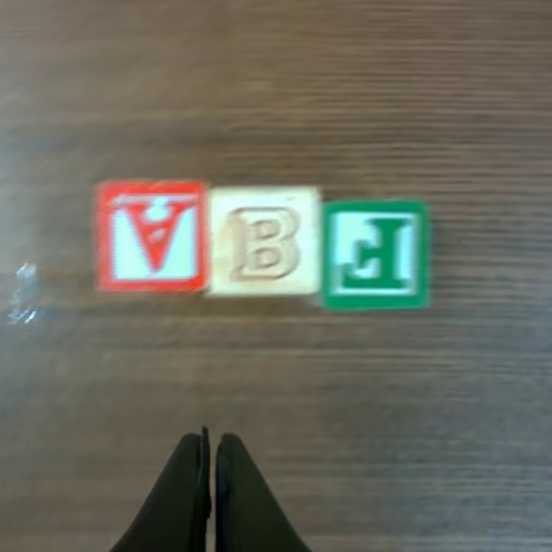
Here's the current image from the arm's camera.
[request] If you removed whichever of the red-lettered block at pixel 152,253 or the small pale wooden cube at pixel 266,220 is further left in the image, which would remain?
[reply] the small pale wooden cube
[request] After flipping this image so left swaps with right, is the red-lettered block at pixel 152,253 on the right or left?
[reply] right
